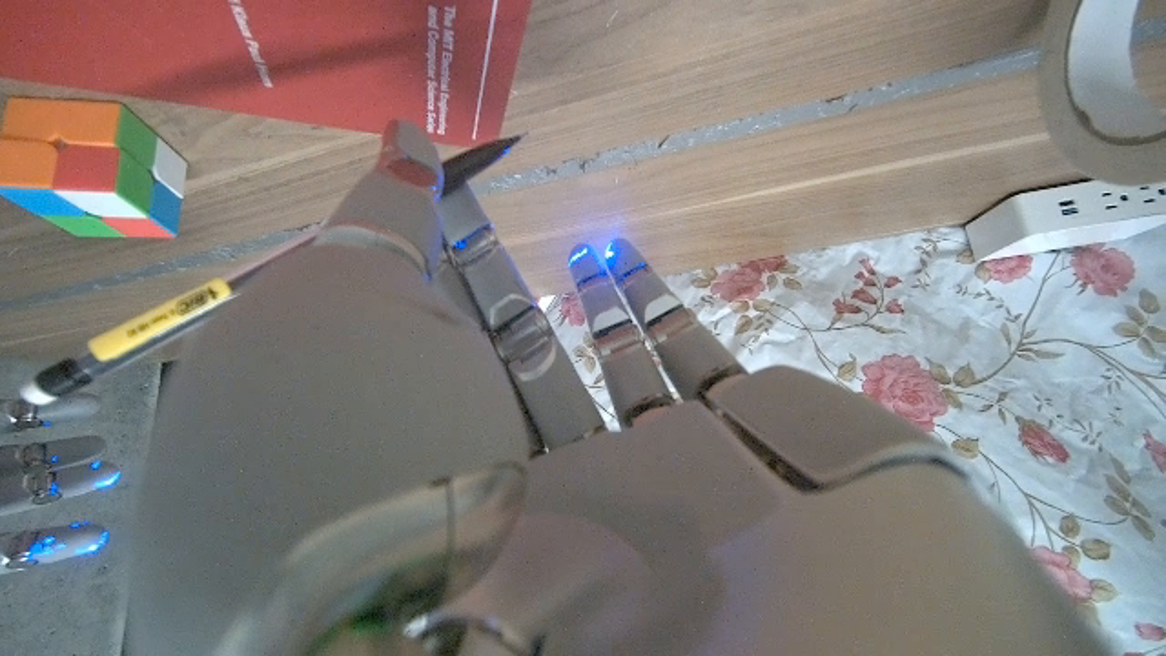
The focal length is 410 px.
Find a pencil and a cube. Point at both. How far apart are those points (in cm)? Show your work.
Pencil: pixel (183, 314), depth ≈ 11.7 cm
Cube: pixel (92, 164), depth ≈ 21.0 cm
Offset across the image ≈ 15.4 cm
Depth offset = 21.0 - 11.7 = 9.3 cm
Straight-line distance = sqrt(offset across the image^2 + depth offset^2) = sqrt(15.4^2 + 9.3^2) = 18.0 cm
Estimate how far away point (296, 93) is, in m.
0.178
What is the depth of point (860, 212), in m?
0.421
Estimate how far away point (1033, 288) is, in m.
0.453
